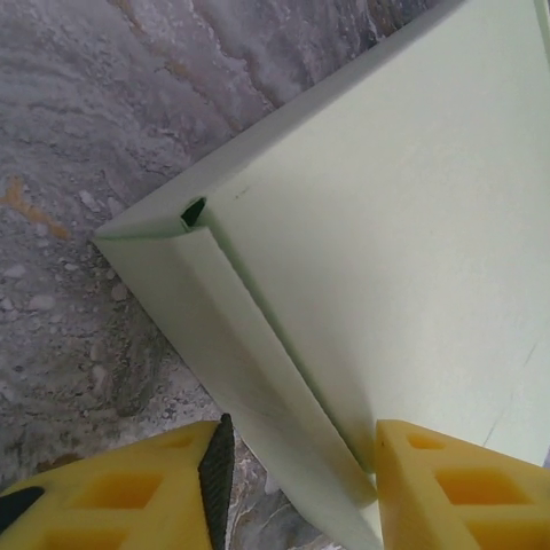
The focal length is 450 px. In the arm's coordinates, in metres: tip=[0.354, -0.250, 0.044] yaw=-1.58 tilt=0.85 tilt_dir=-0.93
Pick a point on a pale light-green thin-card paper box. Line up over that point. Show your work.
Pale light-green thin-card paper box: pixel (413, 264)
Spot straight below the gripper: (298, 444)
Gap right in the image ≈ 0.025 m
Gap up in the image ≈ 0.037 m
Image right, in the arm's axes = (cos(yaw), sin(yaw)) = (cos(-1.58), sin(-1.58)) = (-0.009, -1.000)
Image up, in the arm's axes = (-sin(yaw), cos(yaw)) = (1.000, -0.009)
Move = gap right × image right + gap up × image up = 0.025 × (-0.009, -1.000) + 0.037 × (1.000, -0.009) = (0.037, -0.025) m
Target = tip + move = (0.354, -0.250) + (0.037, -0.025) = (0.391, -0.275) m
Distance to move = √(0.037² + (-0.025)²) = 0.045 m
Already lined up (within 0.02 m)? 0.045 ≥ 0.02, so no
